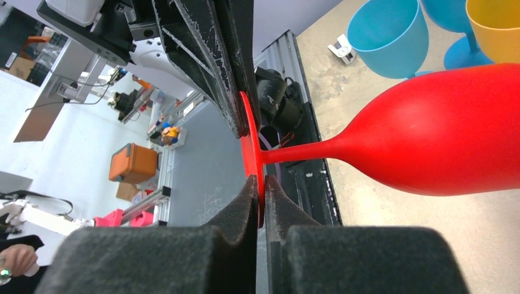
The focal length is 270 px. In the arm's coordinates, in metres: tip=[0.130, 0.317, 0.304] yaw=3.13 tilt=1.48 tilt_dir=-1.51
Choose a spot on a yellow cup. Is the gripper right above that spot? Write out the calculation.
Yellow cup: pixel (493, 15)
Going straight down, the gripper lands at: (417, 253)
Error right in the picture: about 0.162 m
Error up in the picture: about 0.190 m
Picture right, in the arm's axes = (cos(yaw), sin(yaw)) = (cos(3.13), sin(3.13)) = (-1.000, 0.012)
Picture up, in the arm's axes = (-sin(yaw), cos(yaw)) = (-0.012, -1.000)
Move = error right * picture right + error up * picture up = 0.162 * (-1.000, 0.012) + 0.190 * (-0.012, -1.000) = (-0.164, -0.188) m
New position = tip + move = (0.130, 0.317) + (-0.164, -0.188) = (-0.034, 0.129) m
Length of the move = sqrt((-0.164)^2 + (-0.188)^2) = 0.249 m
Lined up (within 0.02 m)? 0.249 >= 0.02, so no
